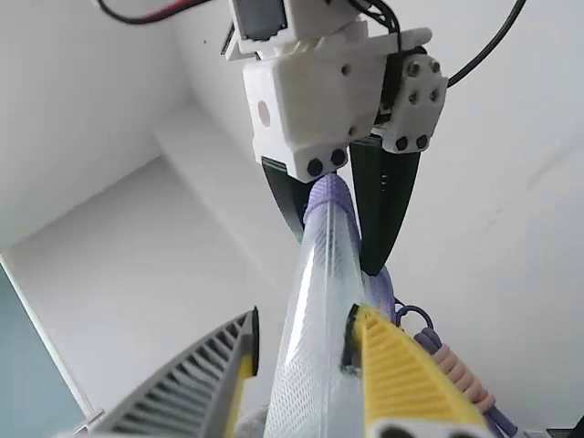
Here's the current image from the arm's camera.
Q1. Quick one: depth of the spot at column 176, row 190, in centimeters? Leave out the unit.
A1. 152.6

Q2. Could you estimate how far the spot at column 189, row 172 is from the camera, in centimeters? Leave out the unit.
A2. 149.2

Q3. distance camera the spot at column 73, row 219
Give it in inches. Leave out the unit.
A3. 60.9

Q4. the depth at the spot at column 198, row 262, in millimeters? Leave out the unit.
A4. 1417

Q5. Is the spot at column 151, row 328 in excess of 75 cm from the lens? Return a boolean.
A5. true

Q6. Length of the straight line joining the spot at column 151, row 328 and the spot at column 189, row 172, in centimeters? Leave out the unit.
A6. 54.9

